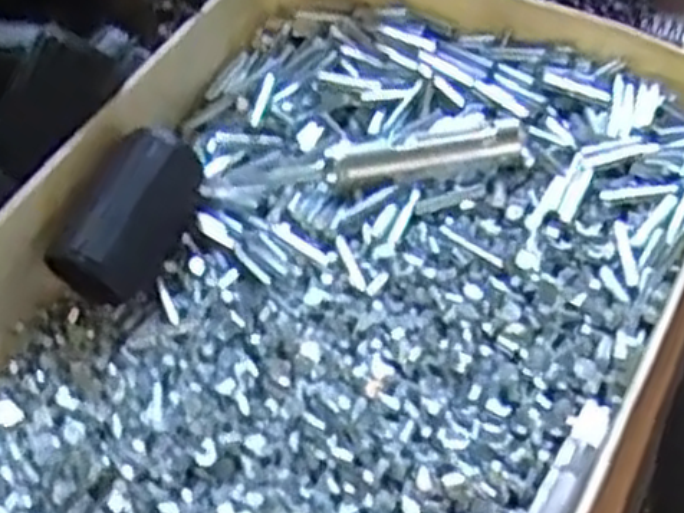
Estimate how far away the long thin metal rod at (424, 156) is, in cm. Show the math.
Opposite edges: (325, 172), (523, 141)
Actual span ≈ 7.5 cm
Span in the image = √((523 − 325)² + (172 − 141)²) = 200 px
Focal length ≈ 1030 px
Depth = focal length × actual span / span in the image = 1030 × 7.5 / 200 = 38.6 cm
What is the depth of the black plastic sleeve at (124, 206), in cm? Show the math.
Opposite edges: (181, 138), (78, 294)
Actual span ≈ 6.9 cm
Span in the image = √((181 − 78)² + (294 − 138)²) = 187 px
Depth = focal length × actual span / span in the image = 1030 × 6.9 / 187 = 38.0 cm
